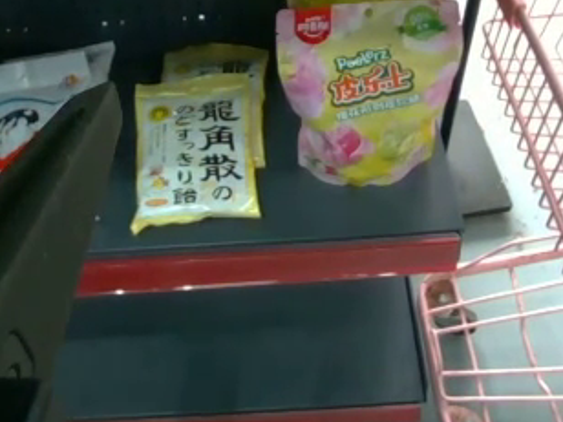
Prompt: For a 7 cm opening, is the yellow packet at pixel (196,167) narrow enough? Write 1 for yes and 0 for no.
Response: 0

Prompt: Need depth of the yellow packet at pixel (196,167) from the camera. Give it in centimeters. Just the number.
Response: 63.2

